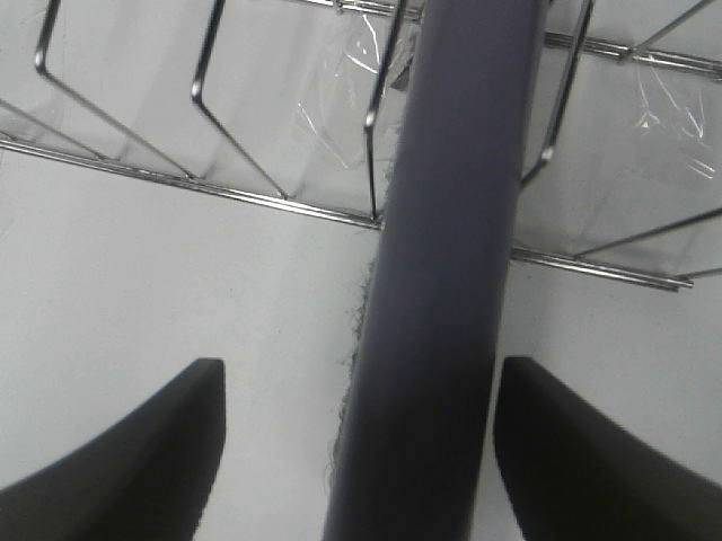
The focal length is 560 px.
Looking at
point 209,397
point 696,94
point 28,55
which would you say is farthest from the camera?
point 28,55

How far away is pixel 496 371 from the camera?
0.211 m

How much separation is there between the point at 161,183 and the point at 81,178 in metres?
0.033

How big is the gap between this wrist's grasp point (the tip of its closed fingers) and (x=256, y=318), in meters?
0.109

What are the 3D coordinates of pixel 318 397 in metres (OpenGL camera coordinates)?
(-0.016, -0.057, -0.218)

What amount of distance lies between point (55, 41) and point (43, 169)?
0.053 meters

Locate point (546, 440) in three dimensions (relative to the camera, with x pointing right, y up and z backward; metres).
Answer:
(0.031, -0.032, -0.095)

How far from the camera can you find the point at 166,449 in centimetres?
8.5

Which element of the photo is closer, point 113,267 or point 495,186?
point 495,186

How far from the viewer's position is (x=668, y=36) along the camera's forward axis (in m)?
0.209

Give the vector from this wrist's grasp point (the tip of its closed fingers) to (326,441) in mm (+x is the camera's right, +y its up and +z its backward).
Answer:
(-13, -42, -96)

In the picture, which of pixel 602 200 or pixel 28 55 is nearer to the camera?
pixel 602 200

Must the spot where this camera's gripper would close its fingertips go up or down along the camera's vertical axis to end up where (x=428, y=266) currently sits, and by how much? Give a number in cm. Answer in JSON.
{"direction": "up", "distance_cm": 2.8}

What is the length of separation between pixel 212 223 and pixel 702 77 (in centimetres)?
19.1

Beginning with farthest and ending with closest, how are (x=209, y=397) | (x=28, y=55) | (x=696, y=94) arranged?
(x=28, y=55)
(x=696, y=94)
(x=209, y=397)

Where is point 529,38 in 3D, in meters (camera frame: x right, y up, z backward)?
(0.035, 0.044, -0.118)

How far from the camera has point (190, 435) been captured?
0.095m

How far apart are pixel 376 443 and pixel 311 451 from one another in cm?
11.9

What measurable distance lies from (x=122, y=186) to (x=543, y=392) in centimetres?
18.8

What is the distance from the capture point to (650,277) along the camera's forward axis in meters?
0.208

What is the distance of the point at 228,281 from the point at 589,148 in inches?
5.76

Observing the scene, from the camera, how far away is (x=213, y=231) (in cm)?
22.4

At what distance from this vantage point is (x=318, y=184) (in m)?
0.221

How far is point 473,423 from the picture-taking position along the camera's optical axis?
0.353ft

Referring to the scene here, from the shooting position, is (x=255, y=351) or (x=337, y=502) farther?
(x=255, y=351)

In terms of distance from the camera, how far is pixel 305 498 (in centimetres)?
21.6

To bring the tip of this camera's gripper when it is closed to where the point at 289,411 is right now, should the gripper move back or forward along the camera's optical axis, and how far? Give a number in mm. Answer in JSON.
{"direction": "forward", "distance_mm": 98}
